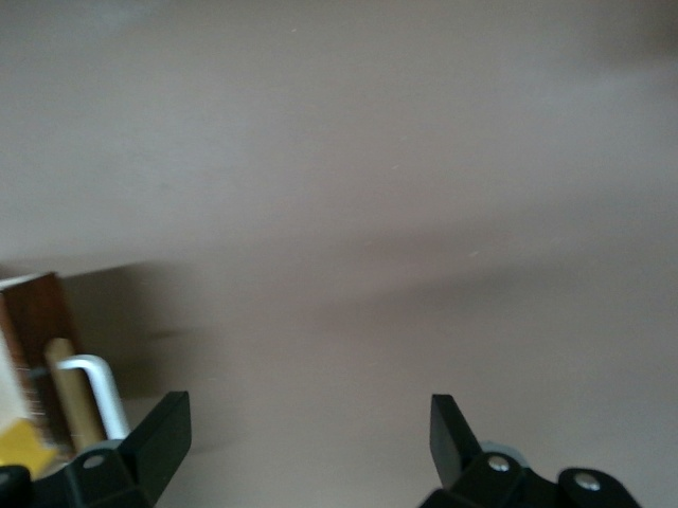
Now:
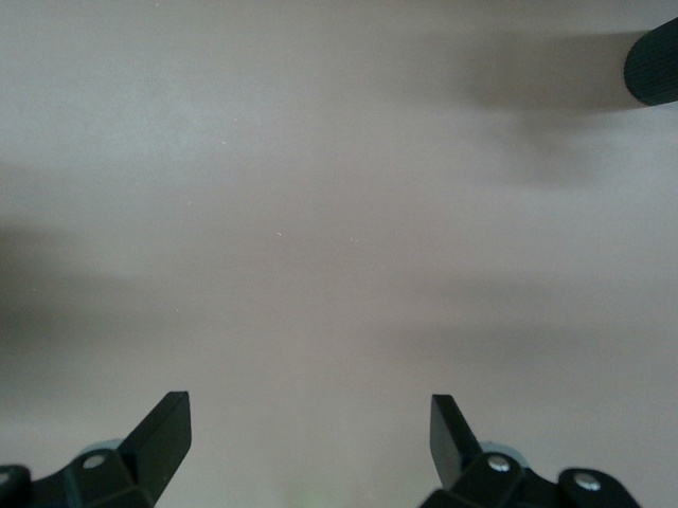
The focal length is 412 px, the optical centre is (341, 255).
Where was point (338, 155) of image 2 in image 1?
[524, 150]
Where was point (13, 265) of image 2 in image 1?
[182, 356]
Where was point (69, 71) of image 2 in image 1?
[208, 128]
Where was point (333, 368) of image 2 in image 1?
[552, 387]
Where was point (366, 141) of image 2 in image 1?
[553, 127]
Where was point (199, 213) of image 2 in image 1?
[379, 251]
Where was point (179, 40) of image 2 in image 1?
[325, 63]
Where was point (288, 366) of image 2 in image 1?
[503, 396]
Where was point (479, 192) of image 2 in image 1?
out of view
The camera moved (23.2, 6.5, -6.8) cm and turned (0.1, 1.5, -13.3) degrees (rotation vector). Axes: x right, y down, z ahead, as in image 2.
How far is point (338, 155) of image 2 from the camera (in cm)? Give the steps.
Same point in image 1: (524, 150)
Lens distortion: small
With the camera's turn undone = (524, 150) rotated by (-0.1, -1.5, 13.3) degrees = (530, 195)
Parallax in x = 530 − 338 = 192 px
Pixels from centre = 530 − 341 = 189 px
Depth = (focal length × move right − pixels from centre × move ahead) / parallax = (412 × 23.2 − 189 × (-6.8)) / 192 = (9558.4 − (-1285.2)) / 192 = 10843.6 / 192 = 56.5 cm
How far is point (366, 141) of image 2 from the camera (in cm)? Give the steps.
Same point in image 1: (553, 127)
Lens distortion: small
With the camera's turn undone = (553, 127) rotated by (-0.1, -1.5, 13.3) degrees = (563, 180)
Parallax in x = 563 − 366 = 197 px
Pixels from centre = 563 − 341 = 222 px
Depth = (focal length × move right − pixels from centre × move ahead) / parallax = (412 × 23.2 − 222 × (-6.8)) / 197 = (9558.4 − (-1509.6)) / 197 = 11068 / 197 = 56.2 cm
